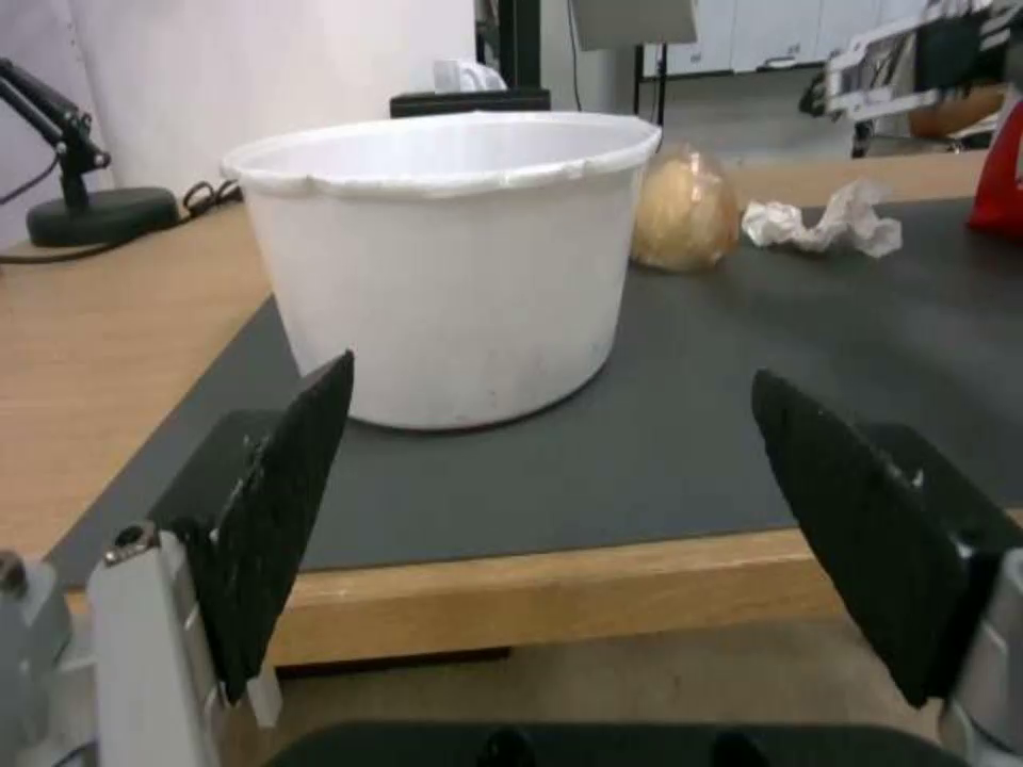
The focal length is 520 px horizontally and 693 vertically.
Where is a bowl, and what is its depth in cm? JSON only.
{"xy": [448, 265], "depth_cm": 19.7}
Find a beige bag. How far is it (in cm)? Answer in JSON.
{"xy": [685, 207], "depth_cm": 38.0}
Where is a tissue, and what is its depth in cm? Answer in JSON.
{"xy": [827, 224], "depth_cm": 40.8}
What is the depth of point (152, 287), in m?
0.435
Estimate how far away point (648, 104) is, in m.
2.721
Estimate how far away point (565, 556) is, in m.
0.184
